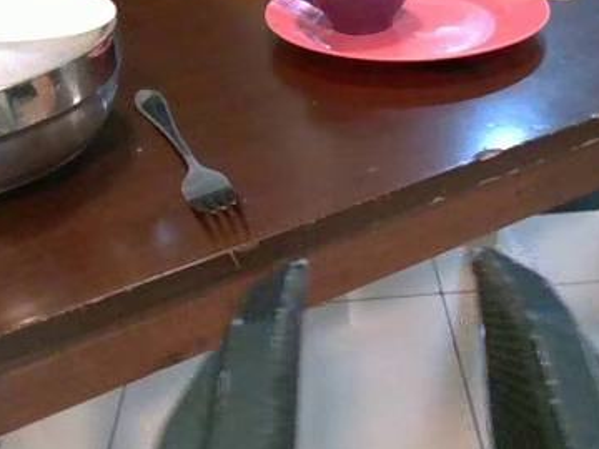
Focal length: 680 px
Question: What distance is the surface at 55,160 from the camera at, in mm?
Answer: 368 millimetres.

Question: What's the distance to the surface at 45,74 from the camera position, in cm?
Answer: 33.4 centimetres.

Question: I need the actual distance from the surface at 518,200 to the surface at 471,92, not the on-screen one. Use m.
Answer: 0.075 metres.

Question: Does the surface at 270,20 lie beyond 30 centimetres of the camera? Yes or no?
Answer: Yes.

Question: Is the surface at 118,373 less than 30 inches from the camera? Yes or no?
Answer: Yes.

